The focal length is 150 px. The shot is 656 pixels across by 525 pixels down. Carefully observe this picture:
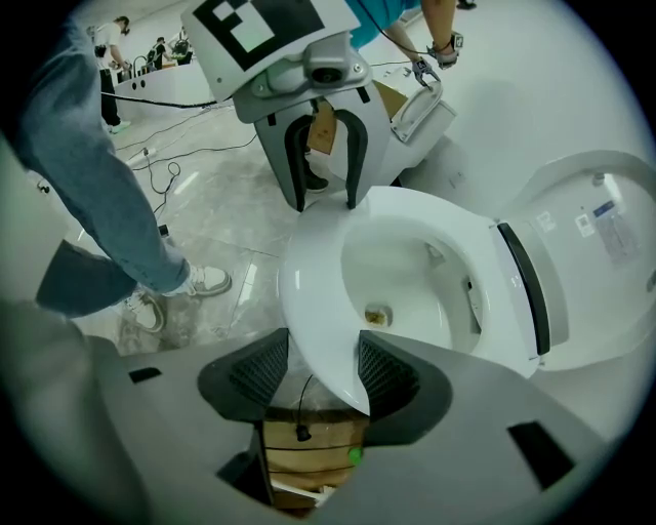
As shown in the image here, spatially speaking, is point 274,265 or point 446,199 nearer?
point 274,265

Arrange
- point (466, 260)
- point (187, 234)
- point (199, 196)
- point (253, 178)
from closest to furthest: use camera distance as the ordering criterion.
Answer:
point (466, 260), point (187, 234), point (199, 196), point (253, 178)

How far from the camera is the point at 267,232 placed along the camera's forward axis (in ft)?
2.109

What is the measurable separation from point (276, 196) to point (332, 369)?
80.7 centimetres

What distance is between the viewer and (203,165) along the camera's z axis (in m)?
0.722

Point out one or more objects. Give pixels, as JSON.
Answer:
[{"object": "sticker", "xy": [607, 224]}, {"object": "bowl", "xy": [401, 270]}, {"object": "white toilet seat", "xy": [306, 298]}, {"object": "raised lid", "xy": [574, 307]}]

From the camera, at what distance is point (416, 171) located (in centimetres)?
94.4

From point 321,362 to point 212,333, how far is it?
0.489 meters

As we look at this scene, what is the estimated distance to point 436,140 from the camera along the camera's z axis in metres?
0.664

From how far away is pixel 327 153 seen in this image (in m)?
1.155

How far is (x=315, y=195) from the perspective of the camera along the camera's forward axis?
85.6cm

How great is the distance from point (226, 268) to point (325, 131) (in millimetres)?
1163

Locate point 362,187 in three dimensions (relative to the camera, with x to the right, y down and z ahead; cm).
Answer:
(3.6, -6.5, 13.8)

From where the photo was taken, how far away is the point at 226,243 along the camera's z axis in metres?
0.561

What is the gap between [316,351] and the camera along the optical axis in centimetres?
10.8

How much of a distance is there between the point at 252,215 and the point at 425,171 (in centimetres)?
108.3

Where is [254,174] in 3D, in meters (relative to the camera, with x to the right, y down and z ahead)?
(-0.404, -0.470, 0.798)

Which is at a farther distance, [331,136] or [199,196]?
[331,136]
